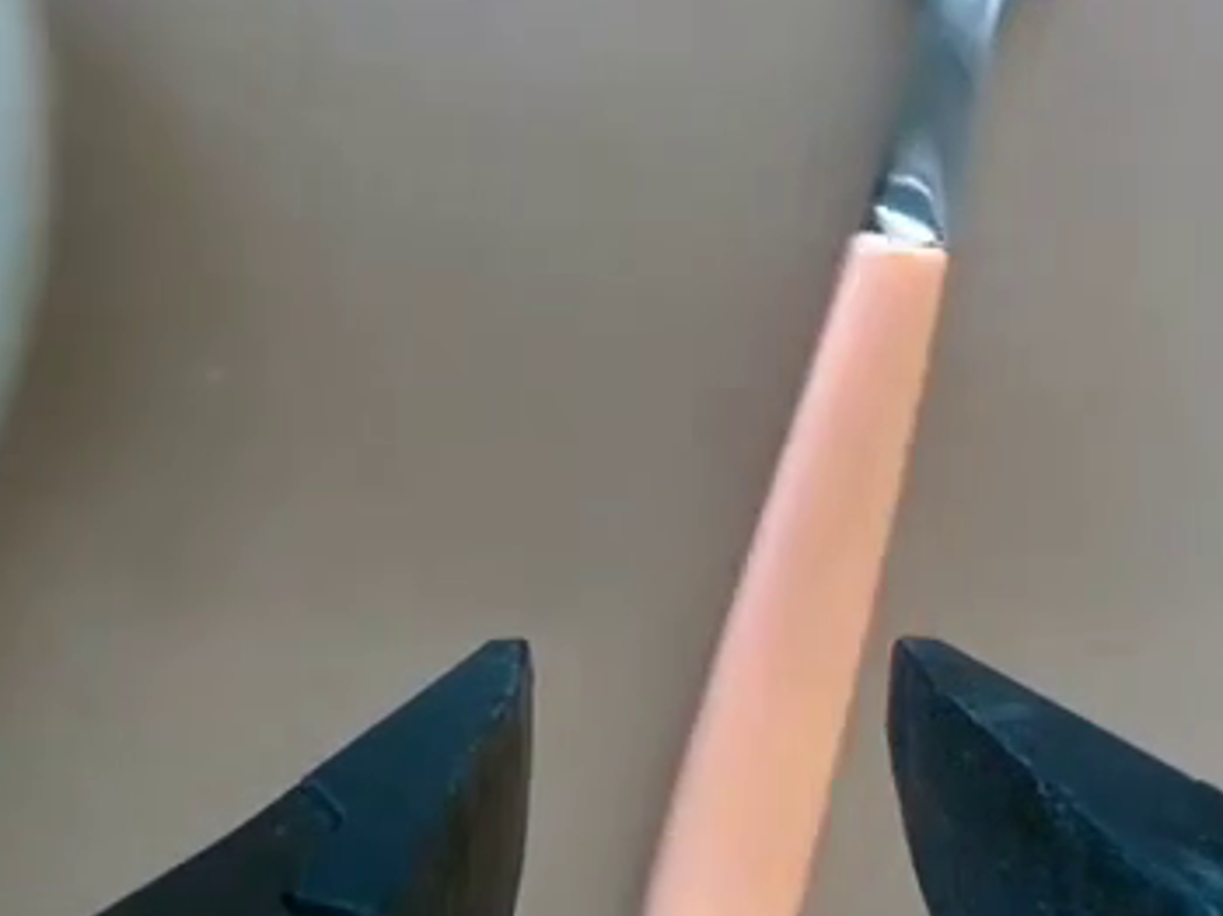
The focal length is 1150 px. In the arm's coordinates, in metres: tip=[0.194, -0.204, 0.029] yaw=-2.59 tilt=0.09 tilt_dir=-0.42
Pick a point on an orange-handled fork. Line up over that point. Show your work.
Orange-handled fork: at (791, 641)
Spot straight below the gripper: (732, 590)
Offset right in the image ≈ 0.008 m
Offset up in the image ≈ -0.006 m
Image right, in the arm's axes = (cos(yaw), sin(yaw)) = (cos(-2.59), sin(-2.59)) = (-0.852, -0.524)
Image up, in the arm's axes = (-sin(yaw), cos(yaw)) = (0.524, -0.852)
Move = offset right * image right + offset up * image up = 0.008 * (-0.852, -0.524) + (-0.006) * (0.524, -0.852) = (-0.010, 0.001) m
Goal = tip + move = (0.194, -0.204) + (-0.010, 0.001) = (0.184, -0.203) m
Distance to move = sqrt((-0.010)^2 + 0.001^2) = 0.010 m
Lined up already (within 0.02 m)? 0.010 < 0.02, so yes
